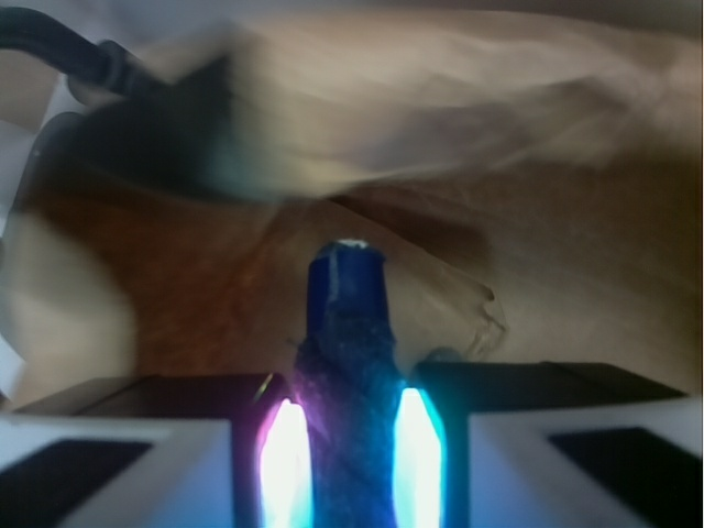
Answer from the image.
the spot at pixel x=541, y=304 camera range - 13.3 cm
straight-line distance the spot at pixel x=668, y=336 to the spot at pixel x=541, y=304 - 4.5 cm
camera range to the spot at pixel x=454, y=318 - 13.8 cm
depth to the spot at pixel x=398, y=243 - 14.7 cm
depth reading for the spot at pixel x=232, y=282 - 16.4 cm
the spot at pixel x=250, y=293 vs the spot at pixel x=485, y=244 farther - the spot at pixel x=250, y=293
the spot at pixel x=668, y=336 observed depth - 11.7 cm
